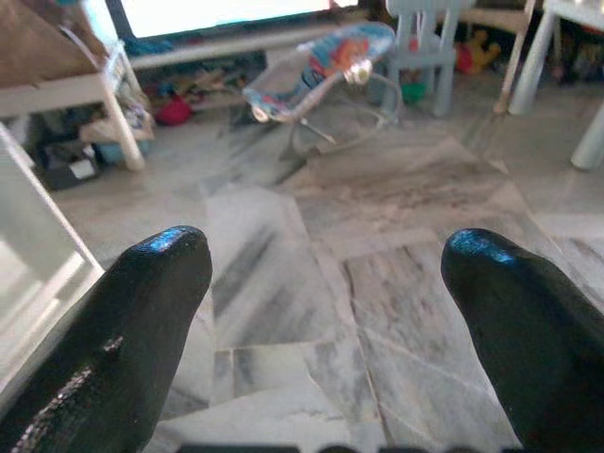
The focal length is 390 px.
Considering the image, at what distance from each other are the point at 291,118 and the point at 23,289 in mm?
1007

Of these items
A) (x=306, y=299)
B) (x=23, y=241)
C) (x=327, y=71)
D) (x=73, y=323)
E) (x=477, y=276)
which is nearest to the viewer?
(x=73, y=323)

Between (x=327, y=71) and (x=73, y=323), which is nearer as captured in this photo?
(x=73, y=323)

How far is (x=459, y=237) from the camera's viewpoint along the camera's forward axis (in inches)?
3.82

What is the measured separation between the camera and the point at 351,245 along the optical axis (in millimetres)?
1157

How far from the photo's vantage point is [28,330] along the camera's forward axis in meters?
0.609

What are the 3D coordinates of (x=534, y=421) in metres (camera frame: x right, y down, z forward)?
(0.042, 0.036, 0.069)

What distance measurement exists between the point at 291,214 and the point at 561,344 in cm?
123.0

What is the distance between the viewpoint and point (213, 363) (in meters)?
0.913

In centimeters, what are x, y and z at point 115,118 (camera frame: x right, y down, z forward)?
(-72.3, -41.0, 146.5)

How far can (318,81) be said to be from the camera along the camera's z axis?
65.17 inches

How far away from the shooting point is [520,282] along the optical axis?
0.242 feet

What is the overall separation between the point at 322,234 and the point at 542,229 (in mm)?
654

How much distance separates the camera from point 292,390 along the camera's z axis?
2.794ft

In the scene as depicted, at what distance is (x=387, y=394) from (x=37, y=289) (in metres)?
0.703

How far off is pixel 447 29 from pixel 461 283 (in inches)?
65.26

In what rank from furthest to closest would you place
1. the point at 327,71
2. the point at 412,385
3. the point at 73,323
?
the point at 327,71 → the point at 412,385 → the point at 73,323

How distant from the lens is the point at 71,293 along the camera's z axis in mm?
674

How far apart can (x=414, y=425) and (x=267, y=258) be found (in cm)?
59.0

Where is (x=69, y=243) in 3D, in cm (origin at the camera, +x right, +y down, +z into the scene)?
(-40.2, 3.1, 65.4)

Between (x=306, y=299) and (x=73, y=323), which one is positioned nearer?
(x=73, y=323)

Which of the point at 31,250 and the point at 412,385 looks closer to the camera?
the point at 31,250

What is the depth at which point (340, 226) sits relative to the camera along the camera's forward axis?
122.2cm
